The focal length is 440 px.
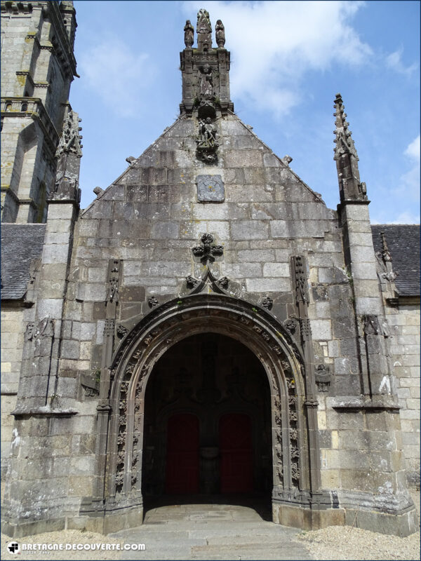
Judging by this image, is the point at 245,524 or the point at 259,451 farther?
the point at 259,451

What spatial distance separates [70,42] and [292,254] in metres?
28.9

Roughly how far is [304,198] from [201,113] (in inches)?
120

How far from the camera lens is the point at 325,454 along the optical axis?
7.38 metres

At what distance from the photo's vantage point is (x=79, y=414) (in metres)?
7.49

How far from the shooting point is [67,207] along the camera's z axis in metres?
8.49

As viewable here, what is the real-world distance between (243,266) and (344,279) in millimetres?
1931

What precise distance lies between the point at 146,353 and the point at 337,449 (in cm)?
372

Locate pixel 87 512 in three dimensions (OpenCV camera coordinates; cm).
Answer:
(-199, 376, 705)

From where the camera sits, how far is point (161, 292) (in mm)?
8203

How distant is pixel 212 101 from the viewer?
31.8ft

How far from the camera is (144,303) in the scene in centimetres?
811

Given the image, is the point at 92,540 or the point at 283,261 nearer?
the point at 92,540

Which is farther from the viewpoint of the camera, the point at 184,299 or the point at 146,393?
the point at 146,393

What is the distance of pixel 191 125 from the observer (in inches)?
376

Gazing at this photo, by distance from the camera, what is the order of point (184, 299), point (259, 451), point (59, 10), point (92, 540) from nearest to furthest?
point (92, 540) < point (184, 299) < point (259, 451) < point (59, 10)

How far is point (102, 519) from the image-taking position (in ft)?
22.9

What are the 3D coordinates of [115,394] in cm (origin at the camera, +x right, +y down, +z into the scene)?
(-166, 200, 762)

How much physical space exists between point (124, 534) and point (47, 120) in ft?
76.4

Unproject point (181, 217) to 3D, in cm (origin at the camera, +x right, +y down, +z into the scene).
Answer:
(-58, -127, 872)

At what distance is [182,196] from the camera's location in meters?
8.88

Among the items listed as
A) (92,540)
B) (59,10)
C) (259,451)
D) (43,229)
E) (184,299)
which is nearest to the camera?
(92,540)

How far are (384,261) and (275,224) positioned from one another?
3105mm
